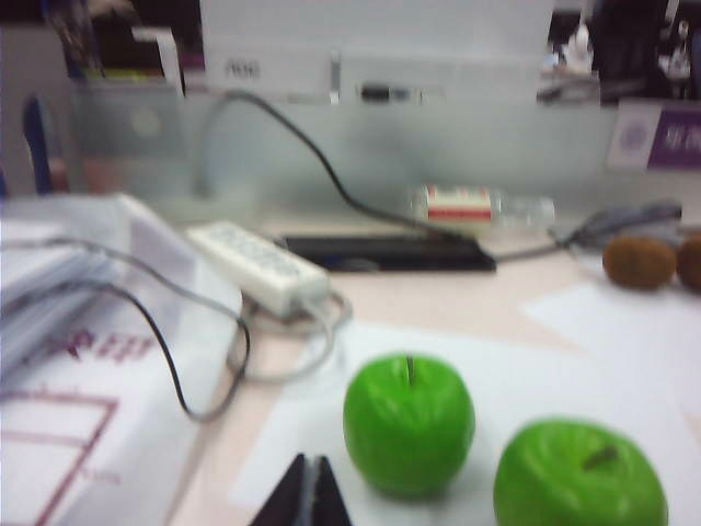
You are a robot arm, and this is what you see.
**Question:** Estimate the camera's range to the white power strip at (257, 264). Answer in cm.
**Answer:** It's 48.2 centimeters away.

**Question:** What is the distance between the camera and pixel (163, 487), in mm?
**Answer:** I'd say 288 millimeters.

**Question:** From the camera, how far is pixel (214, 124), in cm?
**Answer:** About 62.6 centimeters from the camera.

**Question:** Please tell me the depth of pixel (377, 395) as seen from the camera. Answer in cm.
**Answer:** It's about 27.9 centimeters away.

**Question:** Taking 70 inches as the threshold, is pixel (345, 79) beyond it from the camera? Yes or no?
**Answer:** No.

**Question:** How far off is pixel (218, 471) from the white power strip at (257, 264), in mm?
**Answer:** I get 214 millimeters.

